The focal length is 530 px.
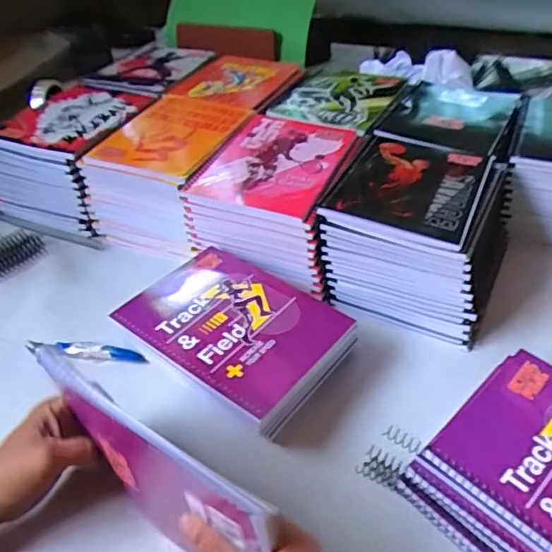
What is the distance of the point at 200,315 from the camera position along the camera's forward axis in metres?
0.515

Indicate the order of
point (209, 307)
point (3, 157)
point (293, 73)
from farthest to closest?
1. point (293, 73)
2. point (3, 157)
3. point (209, 307)

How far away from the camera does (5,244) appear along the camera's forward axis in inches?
26.67

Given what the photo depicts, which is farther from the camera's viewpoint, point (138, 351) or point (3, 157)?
point (3, 157)

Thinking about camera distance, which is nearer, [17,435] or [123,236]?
[17,435]

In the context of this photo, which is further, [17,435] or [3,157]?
[3,157]

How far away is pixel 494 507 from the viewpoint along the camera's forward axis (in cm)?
36.8

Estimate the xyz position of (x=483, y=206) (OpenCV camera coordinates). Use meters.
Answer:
(0.216, -0.073, 0.548)

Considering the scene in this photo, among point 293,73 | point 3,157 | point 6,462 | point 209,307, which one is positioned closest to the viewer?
point 6,462

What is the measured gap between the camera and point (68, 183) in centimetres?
66.5

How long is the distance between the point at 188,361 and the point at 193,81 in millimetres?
505

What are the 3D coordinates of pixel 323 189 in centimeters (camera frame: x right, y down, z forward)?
(5.1, -9.3, 56.8)

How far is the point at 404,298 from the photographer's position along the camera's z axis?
0.556 m

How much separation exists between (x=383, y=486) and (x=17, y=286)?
483 millimetres

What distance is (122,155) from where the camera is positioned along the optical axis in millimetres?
635

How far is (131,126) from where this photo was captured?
68.8 centimetres

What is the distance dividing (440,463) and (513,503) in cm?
5.4

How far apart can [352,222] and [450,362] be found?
175 millimetres

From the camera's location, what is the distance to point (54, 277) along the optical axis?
65.3 cm

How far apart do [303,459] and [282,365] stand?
0.086m

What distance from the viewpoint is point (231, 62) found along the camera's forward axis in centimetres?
86.5

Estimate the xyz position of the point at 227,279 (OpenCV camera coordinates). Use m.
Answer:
(-0.051, 0.003, 0.560)

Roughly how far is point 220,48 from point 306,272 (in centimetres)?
63.6
